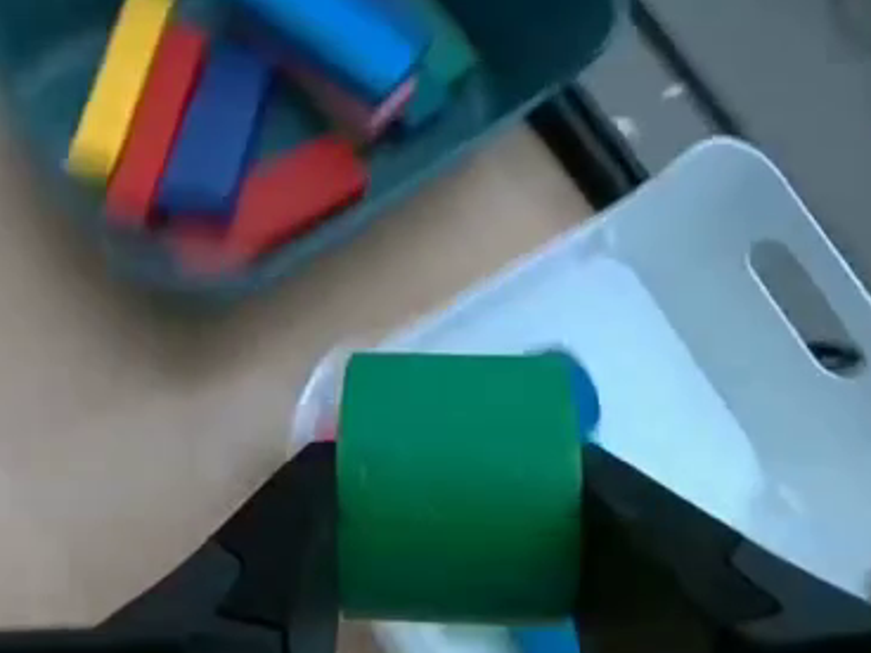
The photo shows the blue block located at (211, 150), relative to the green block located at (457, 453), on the left.
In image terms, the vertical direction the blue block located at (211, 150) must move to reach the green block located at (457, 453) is down.
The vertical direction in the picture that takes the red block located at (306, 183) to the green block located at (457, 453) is down.
